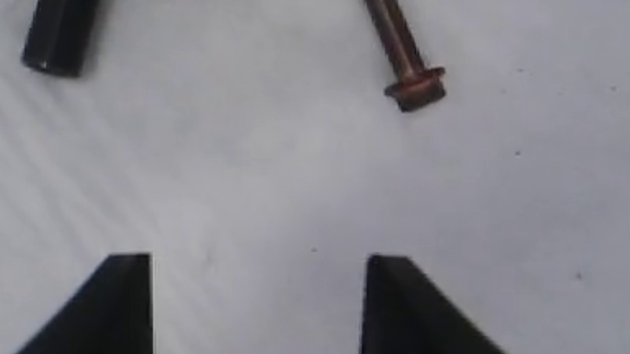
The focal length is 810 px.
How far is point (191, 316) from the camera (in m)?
0.25
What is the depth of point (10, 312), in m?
0.24
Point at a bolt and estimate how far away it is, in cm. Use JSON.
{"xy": [387, 0], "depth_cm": 26.1}
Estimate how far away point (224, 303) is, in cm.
25.1
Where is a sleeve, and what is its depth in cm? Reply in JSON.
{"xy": [64, 17], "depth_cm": 23.8}
